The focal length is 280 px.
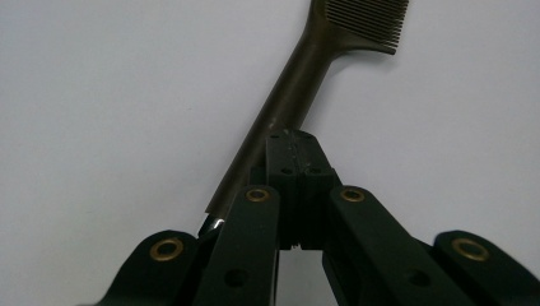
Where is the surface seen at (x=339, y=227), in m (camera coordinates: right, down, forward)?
(0.017, 0.018, 0.066)

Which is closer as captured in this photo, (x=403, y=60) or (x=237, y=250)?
(x=237, y=250)

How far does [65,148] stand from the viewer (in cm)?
13.4

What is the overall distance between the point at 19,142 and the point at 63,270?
71mm

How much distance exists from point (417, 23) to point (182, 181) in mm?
142

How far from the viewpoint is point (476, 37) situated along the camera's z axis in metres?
0.138

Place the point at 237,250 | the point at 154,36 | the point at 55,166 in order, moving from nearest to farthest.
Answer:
the point at 237,250, the point at 55,166, the point at 154,36

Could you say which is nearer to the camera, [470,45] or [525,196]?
[525,196]

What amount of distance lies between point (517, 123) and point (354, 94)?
0.071m

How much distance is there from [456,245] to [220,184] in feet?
0.234

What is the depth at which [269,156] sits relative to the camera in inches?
3.36

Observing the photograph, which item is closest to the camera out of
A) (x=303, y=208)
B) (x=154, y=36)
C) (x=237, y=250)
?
(x=237, y=250)

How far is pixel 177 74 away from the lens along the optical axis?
0.144 m

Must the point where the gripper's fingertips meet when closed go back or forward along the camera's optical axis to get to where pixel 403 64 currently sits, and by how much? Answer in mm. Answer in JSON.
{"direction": "forward", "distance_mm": 22}

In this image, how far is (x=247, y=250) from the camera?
5.3 cm

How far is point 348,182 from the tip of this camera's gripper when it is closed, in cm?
2.4

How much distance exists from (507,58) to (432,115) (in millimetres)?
50

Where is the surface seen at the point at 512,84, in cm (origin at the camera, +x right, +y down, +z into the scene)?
(11.3, -3.2, 12.7)

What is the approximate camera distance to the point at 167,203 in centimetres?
12.0

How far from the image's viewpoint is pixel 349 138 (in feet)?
0.408

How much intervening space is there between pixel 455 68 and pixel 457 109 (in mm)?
23

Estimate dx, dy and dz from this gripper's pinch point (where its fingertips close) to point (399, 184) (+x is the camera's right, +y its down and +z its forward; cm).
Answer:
(4.5, 0.6, 0.2)

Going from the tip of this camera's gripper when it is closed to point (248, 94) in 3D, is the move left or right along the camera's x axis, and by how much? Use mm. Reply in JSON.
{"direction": "left", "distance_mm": 20}

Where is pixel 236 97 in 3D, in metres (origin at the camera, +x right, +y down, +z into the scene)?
(-0.017, -0.027, 0.136)

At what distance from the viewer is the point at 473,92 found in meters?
0.128

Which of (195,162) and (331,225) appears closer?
(331,225)

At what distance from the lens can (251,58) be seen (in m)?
0.144
